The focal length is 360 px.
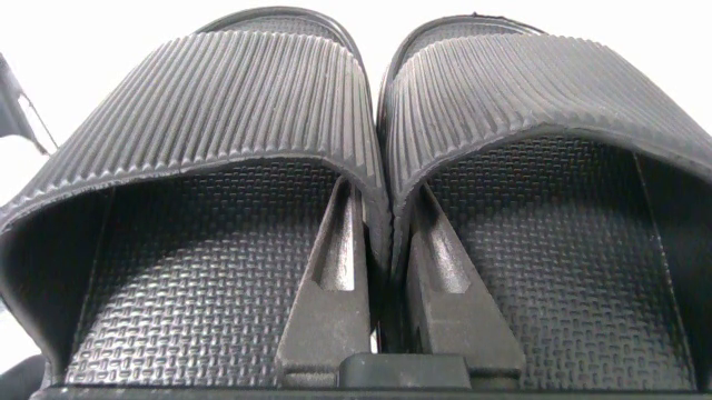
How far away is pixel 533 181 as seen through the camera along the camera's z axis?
0.436 feet

